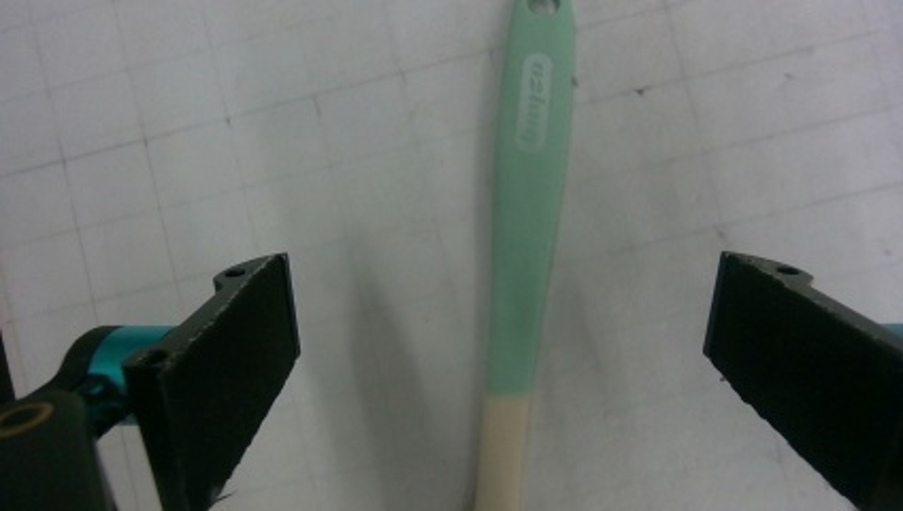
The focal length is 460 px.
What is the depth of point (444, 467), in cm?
12.0
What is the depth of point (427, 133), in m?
0.121
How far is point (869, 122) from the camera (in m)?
0.117
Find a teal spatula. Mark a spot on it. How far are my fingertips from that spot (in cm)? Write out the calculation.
Where the fingertips would meet: pixel (488, 281), depth ~ 11.2 cm
Teal spatula: pixel (535, 109), depth ~ 11.9 cm
Ahead = object depth - fingertip depth = 11.9 - 11.2 = 0.7 cm
Right of the fingertips ~ 1.3 cm
Down from the fingertips ~ -4.4 cm
Total distance = sqrt(ahead**2 + right**2 + down**2) = sqrt(0.7**2 + 1.3**2 + (-4.4)**2) = 4.6 cm
